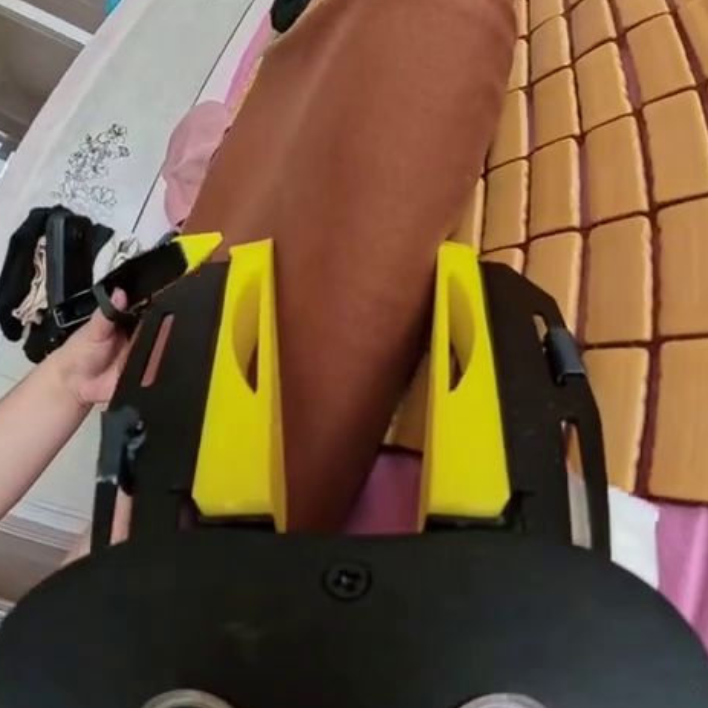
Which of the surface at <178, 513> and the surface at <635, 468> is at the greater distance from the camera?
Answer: The surface at <635, 468>
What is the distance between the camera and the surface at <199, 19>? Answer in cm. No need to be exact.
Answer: 118 cm
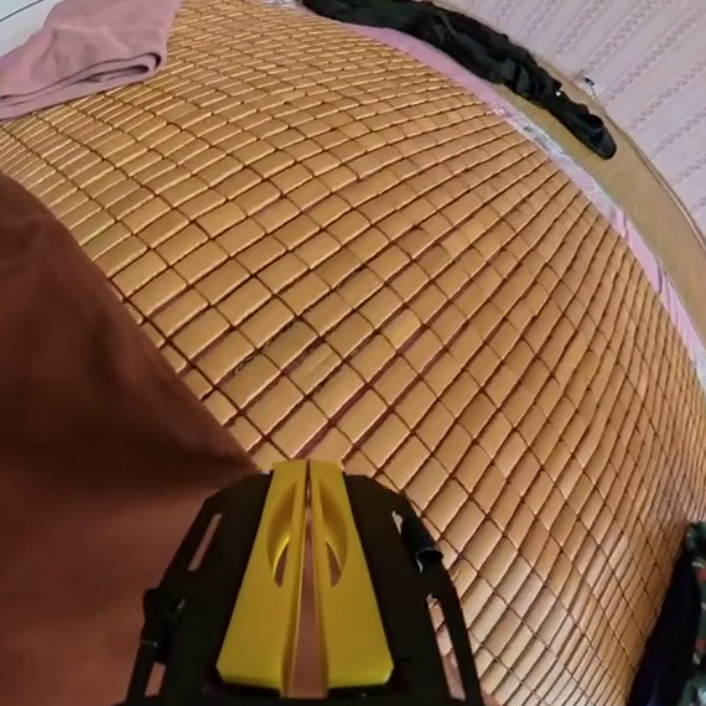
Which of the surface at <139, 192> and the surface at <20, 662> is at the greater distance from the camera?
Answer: The surface at <139, 192>
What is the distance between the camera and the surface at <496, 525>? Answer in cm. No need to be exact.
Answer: 26 cm
